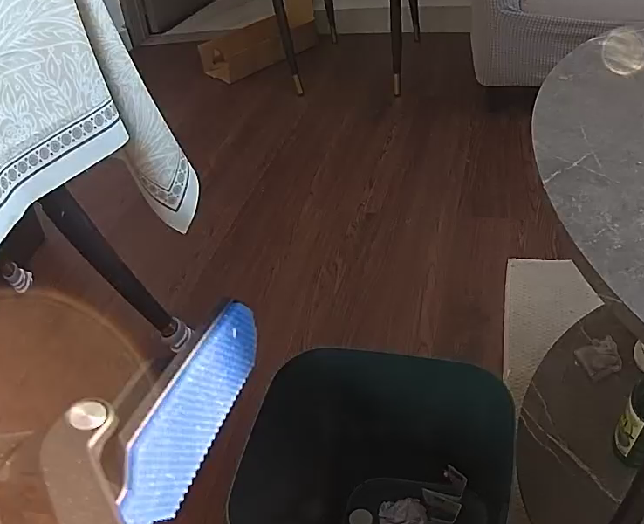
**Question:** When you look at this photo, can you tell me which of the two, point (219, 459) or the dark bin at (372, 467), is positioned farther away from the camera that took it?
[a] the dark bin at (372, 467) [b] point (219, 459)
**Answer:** [b]

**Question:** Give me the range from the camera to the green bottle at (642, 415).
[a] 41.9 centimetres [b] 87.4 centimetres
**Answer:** [a]

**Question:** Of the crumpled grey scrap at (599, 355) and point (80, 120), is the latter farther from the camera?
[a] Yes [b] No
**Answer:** [b]

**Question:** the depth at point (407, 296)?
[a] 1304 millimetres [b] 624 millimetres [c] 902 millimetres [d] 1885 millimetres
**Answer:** [c]

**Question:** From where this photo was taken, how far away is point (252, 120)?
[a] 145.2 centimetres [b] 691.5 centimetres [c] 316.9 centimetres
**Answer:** [a]

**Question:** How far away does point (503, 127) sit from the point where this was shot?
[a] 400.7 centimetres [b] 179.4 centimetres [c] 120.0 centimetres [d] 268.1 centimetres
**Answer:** [c]

